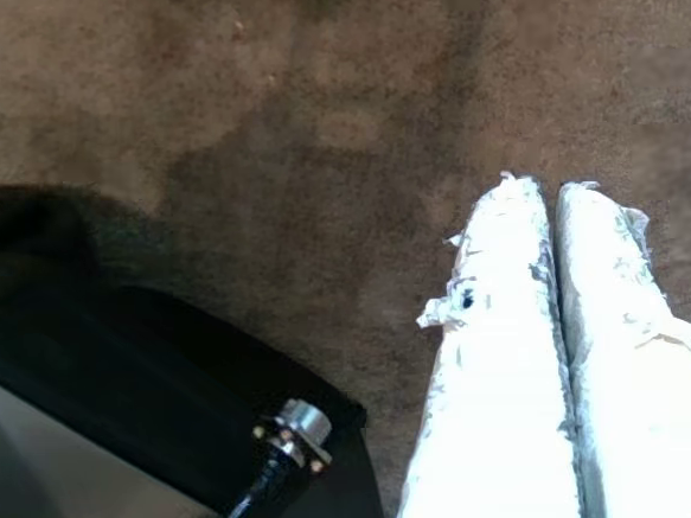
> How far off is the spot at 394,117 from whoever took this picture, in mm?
489 millimetres
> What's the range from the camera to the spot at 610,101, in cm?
45.6 centimetres
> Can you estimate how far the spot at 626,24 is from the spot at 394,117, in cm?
15.5 centimetres
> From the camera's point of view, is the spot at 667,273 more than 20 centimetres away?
yes
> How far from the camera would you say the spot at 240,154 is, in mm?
520 millimetres
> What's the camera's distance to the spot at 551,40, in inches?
17.7 inches
